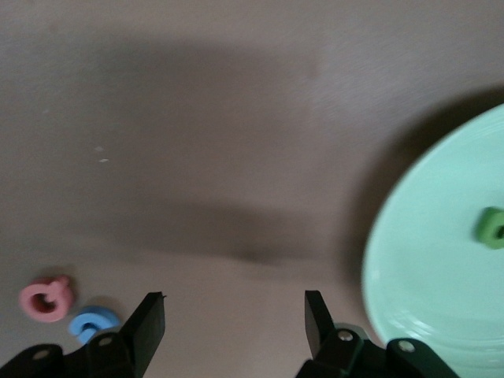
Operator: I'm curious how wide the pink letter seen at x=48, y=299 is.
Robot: 3.5 cm.
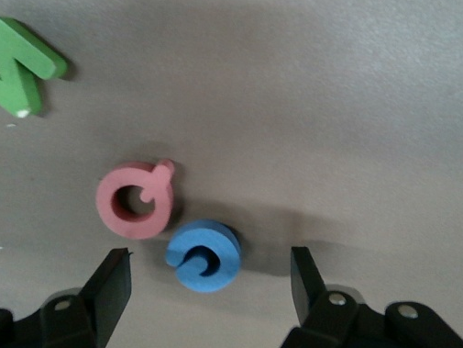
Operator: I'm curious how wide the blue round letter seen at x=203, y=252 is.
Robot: 3.1 cm.
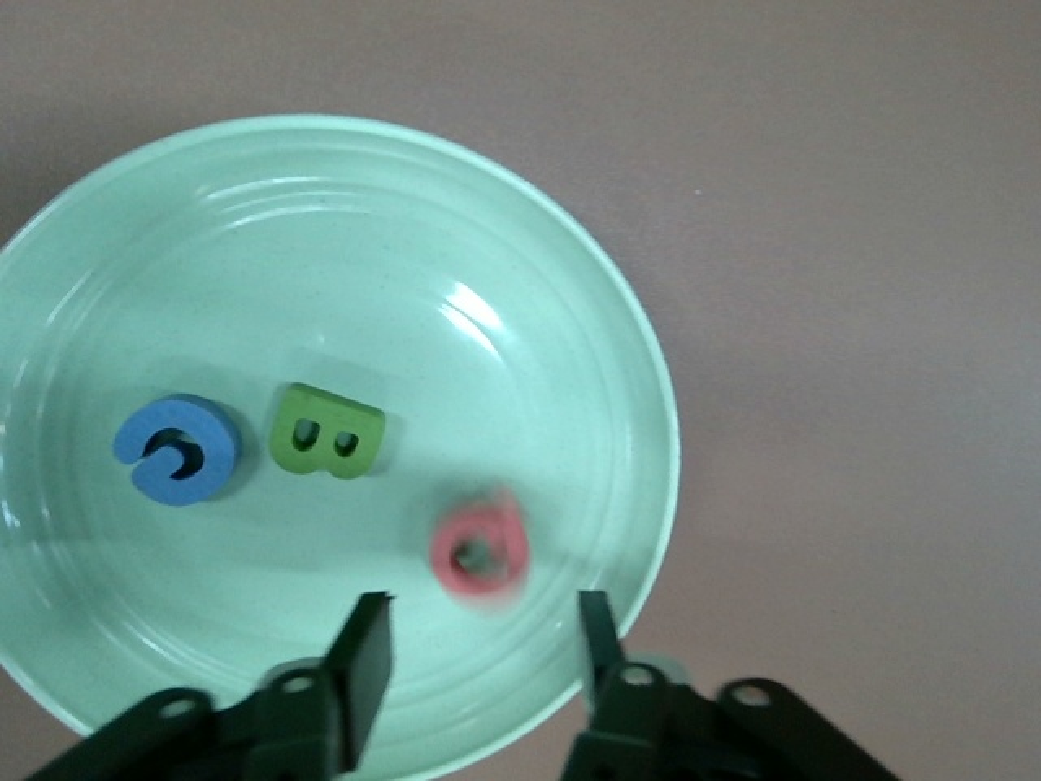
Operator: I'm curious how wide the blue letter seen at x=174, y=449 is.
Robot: 3.1 cm.
